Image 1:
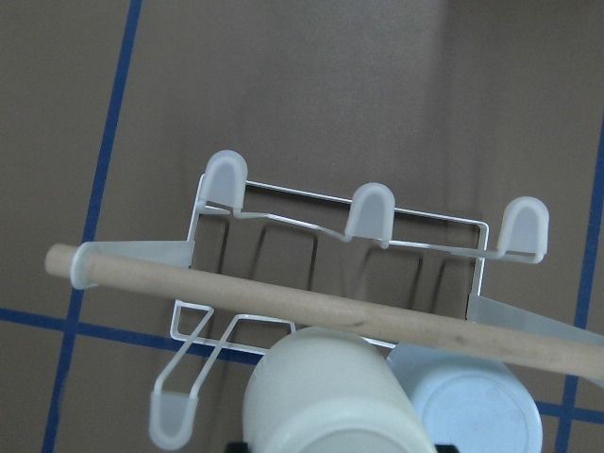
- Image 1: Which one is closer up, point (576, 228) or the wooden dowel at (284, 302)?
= wooden dowel at (284, 302)
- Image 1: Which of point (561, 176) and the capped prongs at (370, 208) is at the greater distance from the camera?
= point (561, 176)
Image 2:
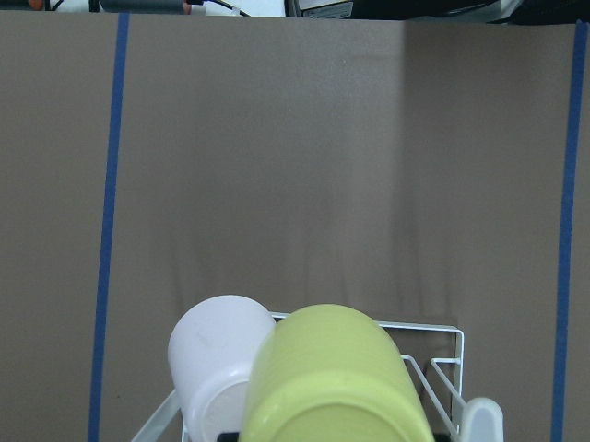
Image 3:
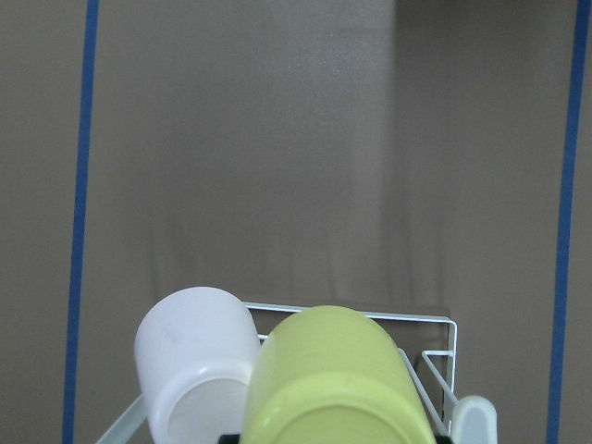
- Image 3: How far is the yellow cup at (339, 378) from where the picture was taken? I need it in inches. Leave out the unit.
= 5.2
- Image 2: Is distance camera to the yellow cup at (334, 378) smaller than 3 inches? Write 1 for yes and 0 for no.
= 0
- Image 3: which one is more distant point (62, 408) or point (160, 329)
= point (62, 408)
